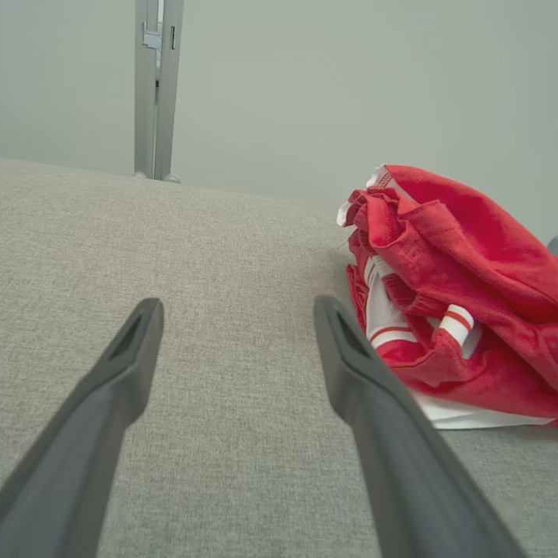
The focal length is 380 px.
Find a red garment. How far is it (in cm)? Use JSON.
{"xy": [467, 258], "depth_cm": 20.0}
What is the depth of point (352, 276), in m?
0.318
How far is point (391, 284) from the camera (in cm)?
25.5
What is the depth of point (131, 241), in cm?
30.9
